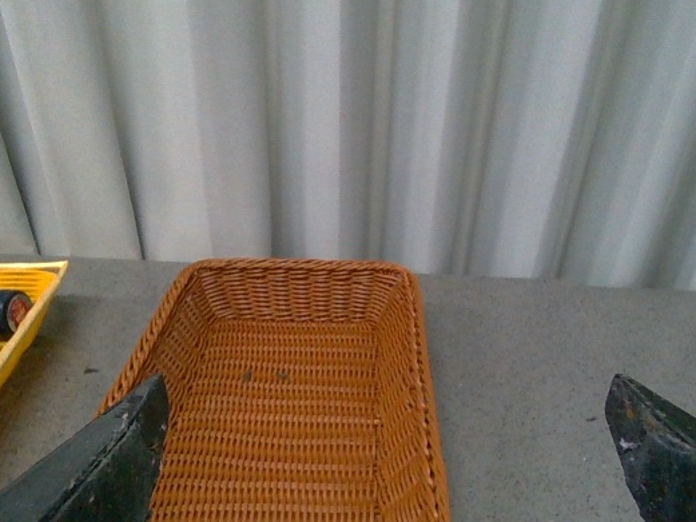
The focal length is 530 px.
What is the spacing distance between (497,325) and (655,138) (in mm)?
269

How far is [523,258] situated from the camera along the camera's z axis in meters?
0.68

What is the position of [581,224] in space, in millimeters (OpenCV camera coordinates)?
(298, -46, 686)

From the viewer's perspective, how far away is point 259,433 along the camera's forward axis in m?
0.43

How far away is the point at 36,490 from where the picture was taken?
0.221 feet

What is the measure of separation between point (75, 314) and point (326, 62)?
398mm

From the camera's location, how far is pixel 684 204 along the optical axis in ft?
2.14

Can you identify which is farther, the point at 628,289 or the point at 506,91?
the point at 628,289

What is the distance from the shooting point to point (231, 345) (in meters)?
0.53

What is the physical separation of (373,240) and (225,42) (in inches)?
12.02

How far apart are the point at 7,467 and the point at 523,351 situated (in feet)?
1.58

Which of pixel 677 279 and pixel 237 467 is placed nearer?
pixel 237 467

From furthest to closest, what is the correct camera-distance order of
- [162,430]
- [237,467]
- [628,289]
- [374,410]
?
[628,289] > [374,410] > [237,467] > [162,430]

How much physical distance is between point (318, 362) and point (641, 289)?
1.438ft

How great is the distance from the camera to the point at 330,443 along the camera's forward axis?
1.393 feet

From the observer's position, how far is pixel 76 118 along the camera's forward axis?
58.5 cm

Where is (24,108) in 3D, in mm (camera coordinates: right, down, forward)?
(-376, -177, 605)

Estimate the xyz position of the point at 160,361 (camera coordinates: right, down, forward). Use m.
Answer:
(-0.163, 0.087, 0.457)

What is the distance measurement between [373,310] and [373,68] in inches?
10.64

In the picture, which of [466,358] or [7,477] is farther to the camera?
[466,358]

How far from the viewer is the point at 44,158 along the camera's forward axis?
0.61 metres

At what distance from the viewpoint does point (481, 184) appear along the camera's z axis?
67.1cm

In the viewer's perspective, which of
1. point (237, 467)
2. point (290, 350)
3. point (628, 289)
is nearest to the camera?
point (237, 467)
